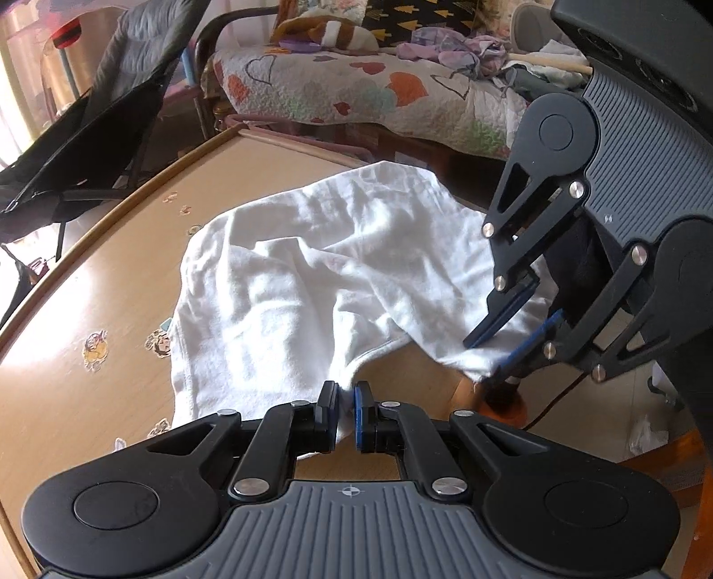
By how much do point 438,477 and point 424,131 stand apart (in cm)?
84.2

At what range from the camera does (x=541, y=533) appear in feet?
0.132

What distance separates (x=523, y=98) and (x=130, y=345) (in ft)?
2.808

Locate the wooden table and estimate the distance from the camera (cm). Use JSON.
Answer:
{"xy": [110, 277], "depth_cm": 24.3}

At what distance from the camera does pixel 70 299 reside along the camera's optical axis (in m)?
0.228

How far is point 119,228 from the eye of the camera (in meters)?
0.282

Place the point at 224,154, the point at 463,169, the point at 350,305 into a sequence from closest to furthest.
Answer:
1. the point at 350,305
2. the point at 224,154
3. the point at 463,169

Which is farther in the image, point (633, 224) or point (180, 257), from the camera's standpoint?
point (180, 257)

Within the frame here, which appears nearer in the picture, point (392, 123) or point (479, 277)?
point (479, 277)

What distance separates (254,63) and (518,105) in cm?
76.4

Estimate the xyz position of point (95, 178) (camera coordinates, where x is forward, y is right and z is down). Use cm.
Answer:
(53.7, -56.0, -25.1)

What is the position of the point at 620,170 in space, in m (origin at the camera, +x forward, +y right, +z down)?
(0.104, 0.111, -0.052)

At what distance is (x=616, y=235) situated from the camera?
10.9 centimetres

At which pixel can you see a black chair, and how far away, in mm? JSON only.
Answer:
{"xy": [88, 133], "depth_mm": 461}

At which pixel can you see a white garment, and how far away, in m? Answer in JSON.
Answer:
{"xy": [311, 285], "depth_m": 0.214}

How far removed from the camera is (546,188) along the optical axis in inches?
5.44

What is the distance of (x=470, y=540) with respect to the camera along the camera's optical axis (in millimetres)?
43

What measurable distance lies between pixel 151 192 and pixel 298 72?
0.699 metres

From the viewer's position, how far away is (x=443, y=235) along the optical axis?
0.263 meters

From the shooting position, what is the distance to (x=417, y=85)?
700mm
